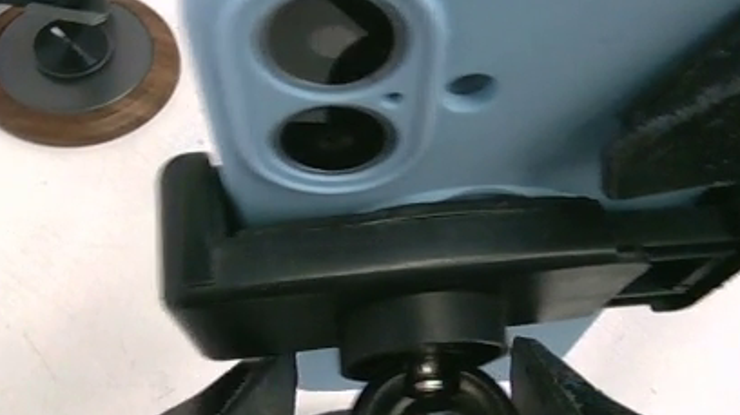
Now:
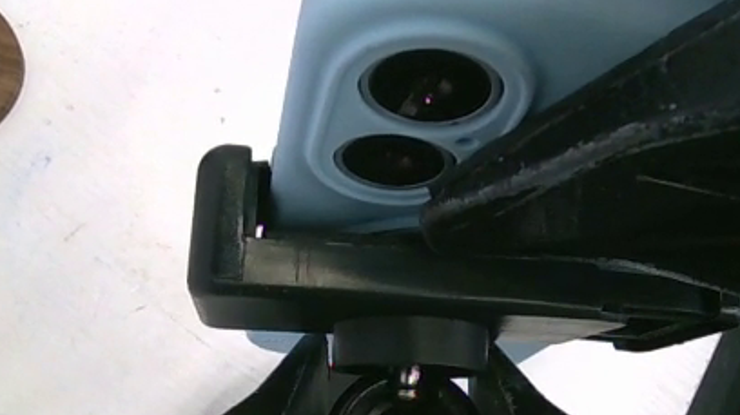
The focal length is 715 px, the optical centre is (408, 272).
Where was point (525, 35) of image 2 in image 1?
moved
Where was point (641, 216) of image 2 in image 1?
moved
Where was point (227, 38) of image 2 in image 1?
hidden
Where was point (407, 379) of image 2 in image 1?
moved
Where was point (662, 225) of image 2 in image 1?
moved
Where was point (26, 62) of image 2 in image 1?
[181, 58]
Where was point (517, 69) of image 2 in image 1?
moved
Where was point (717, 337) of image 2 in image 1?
out of view
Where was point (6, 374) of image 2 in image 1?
[163, 332]
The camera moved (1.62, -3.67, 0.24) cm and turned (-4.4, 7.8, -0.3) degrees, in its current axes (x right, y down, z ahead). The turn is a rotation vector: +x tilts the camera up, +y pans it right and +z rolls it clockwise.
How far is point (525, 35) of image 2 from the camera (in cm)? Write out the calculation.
In image 1: it moved, so can't triangulate
Depth by eye ≈ 6.8 cm
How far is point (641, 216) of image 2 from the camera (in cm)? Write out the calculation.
In image 1: it moved, so can't triangulate
Depth by eye ≈ 7.8 cm
